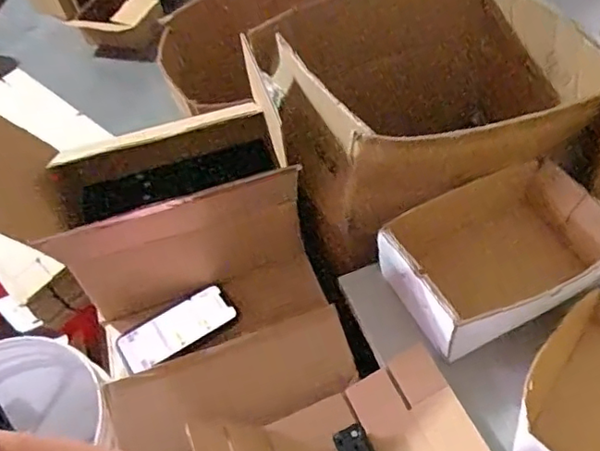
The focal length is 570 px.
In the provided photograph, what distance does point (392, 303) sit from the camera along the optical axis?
74.6 centimetres

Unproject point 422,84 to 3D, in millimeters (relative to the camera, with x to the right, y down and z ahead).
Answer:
(235, -268, 1091)

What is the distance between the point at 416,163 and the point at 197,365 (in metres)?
0.379

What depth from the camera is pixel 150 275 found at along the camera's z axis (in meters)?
0.819

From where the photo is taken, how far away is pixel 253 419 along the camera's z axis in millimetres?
743

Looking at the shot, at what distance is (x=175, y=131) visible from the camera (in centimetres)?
87.6

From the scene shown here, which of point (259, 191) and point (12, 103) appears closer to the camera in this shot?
point (259, 191)

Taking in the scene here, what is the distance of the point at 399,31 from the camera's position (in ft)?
3.289

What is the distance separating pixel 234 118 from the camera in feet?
2.814

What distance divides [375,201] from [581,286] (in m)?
0.279

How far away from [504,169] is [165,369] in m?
0.504

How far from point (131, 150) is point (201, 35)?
725 mm

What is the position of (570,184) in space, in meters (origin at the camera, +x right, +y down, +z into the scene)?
(0.351, -0.053, 0.719)

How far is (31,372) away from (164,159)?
0.389m

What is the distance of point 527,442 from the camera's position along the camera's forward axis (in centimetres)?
54.5

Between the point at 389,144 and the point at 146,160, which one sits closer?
the point at 389,144

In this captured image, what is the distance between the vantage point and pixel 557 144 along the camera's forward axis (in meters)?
0.723

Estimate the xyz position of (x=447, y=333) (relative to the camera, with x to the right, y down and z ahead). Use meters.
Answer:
(0.173, 0.126, 0.651)

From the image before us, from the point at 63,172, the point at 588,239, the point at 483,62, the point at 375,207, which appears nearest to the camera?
the point at 588,239

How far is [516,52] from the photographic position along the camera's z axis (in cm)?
99.2

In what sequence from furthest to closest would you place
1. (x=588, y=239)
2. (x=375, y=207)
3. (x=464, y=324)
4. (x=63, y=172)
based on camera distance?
(x=63, y=172), (x=375, y=207), (x=588, y=239), (x=464, y=324)

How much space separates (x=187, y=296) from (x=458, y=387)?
16.43 inches

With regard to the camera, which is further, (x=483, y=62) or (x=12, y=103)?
(x=12, y=103)
